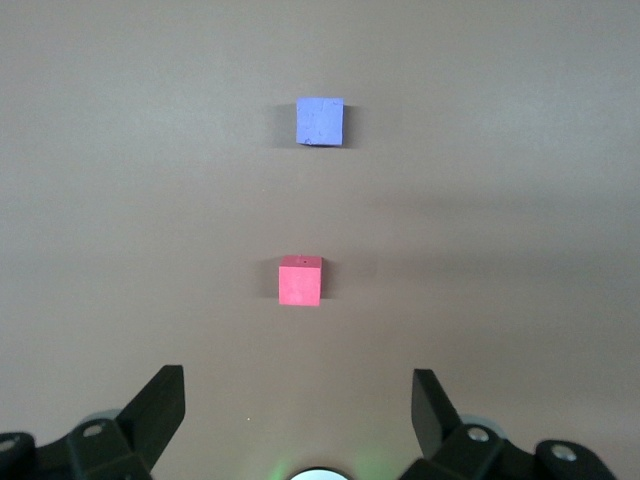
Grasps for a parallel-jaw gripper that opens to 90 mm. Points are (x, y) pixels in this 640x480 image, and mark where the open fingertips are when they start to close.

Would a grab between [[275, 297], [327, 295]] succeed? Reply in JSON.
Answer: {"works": true}

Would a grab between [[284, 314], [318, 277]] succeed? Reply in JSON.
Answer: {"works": false, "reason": "finger_hits_object"}

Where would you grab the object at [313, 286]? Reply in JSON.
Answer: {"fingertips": [[275, 277], [327, 280]]}

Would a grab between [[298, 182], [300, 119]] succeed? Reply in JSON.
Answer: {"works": false, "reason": "finger_hits_object"}

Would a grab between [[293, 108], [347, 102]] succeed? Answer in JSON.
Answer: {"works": true}

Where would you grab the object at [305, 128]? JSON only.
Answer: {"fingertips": [[291, 123], [348, 123]]}

